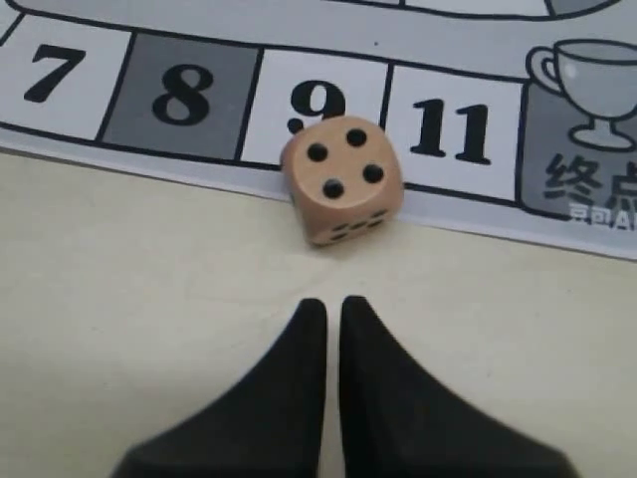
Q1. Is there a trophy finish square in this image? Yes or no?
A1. yes

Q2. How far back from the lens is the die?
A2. 13.0 cm

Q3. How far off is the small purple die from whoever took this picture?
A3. small purple die not found

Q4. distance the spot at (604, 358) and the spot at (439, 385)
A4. 9.1 cm

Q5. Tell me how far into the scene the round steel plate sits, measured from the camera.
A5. not in view

